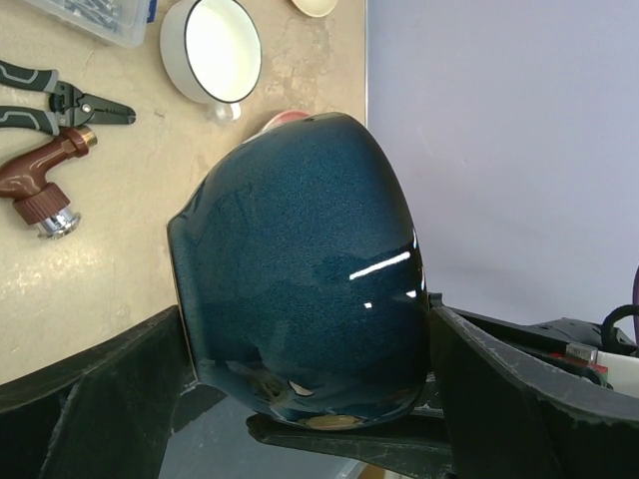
From the wrist camera's view, on which side of the gripper, right or left, could another object sit while sharing the red-brown nozzle's side?
Answer:
left
Seen from the wrist camera, if the arm fetches the red-brown nozzle and brings it back to the gripper's starting point, is the trip back a move to the left?
Answer:
no
